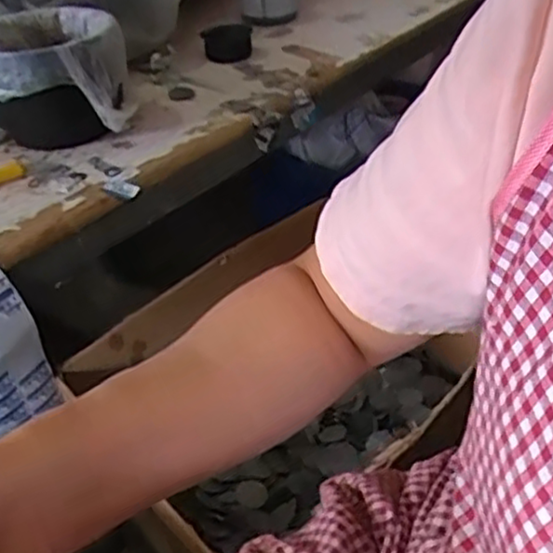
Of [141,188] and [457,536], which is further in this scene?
[141,188]

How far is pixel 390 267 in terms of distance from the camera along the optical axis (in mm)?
353

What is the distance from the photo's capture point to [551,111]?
254 millimetres

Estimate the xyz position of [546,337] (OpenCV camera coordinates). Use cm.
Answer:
(9.6, 2.2, 25.4)

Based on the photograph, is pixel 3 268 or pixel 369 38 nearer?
pixel 3 268

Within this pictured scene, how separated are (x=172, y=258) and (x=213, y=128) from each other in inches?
26.61

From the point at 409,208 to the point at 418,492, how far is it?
0.833 feet

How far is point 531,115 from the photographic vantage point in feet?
0.85

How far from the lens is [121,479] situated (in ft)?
1.00

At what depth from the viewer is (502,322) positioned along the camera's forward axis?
278 mm

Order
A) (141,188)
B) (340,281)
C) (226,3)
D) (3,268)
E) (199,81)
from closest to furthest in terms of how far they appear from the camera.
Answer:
(340,281) → (3,268) → (141,188) → (199,81) → (226,3)

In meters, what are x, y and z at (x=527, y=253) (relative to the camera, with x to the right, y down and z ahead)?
(0.093, -0.008, 0.264)

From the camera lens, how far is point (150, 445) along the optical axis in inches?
12.47

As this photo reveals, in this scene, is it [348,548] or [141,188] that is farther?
[141,188]

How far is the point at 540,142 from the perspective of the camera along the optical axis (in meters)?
0.26

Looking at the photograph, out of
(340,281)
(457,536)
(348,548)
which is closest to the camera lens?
(457,536)

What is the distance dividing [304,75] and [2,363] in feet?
1.66

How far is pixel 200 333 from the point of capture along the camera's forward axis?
15.39 inches

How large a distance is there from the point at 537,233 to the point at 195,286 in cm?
57.9

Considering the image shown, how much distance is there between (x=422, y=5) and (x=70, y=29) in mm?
572

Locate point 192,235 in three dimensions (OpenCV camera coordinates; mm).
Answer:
(-167, -82, 1418)

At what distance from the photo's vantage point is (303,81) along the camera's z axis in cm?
86.8

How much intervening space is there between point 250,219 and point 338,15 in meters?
0.53
